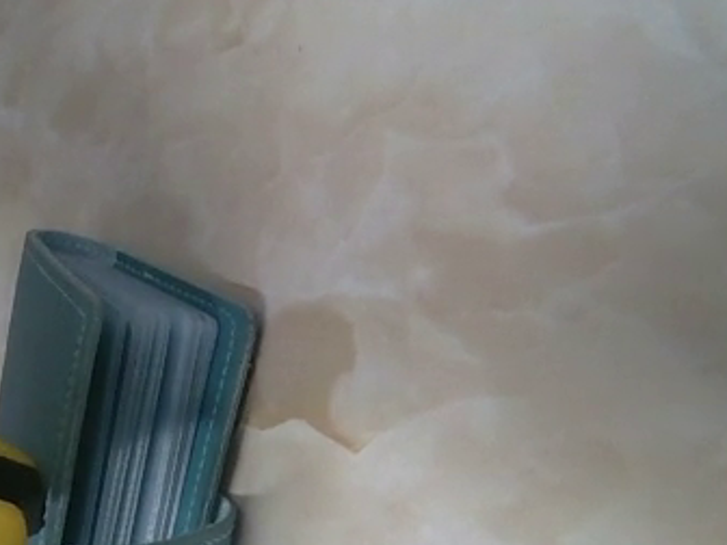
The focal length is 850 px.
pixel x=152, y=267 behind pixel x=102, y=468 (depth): 3.3 cm.
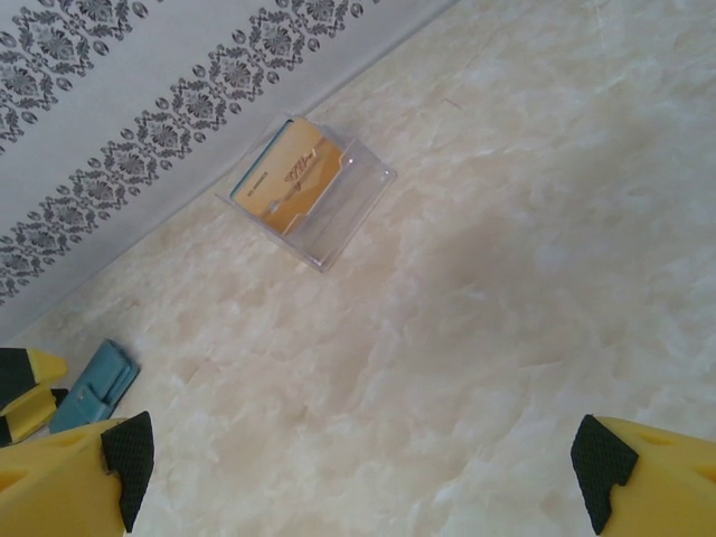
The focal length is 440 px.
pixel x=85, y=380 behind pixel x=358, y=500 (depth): 19.2 cm.
